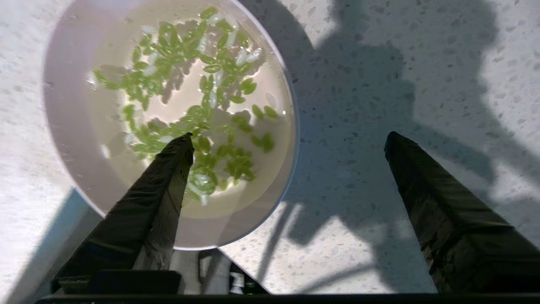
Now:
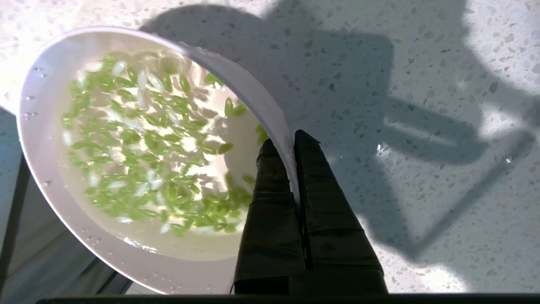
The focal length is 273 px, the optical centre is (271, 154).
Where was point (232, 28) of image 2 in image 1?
[360, 141]
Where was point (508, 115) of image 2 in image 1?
out of view
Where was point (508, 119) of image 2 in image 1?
out of view
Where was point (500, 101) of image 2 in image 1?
out of view
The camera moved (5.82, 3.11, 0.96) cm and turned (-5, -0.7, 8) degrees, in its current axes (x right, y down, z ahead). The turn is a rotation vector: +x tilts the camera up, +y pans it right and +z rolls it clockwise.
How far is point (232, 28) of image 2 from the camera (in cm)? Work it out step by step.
Match in image 1: (360, 141)
Lens distortion: small
Without the rotation = (360, 141) rotated by (5, 0.7, -8) degrees = (360, 104)
Disparity in x = 360 - 232 = 128 px
Pixels from centre = 360 - 271 = 89 px
Depth = (focal length · move right - pixels from centre · move ahead) / disparity = (273 · 5.82 - 89 · 0.96) / 128 = (1588.86 - 85.44) / 128 = 1503.42 / 128 = 11.7 cm
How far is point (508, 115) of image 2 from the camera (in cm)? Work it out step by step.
Match in image 1: out of view, so can't triangulate
Depth ≈ 11.3 cm
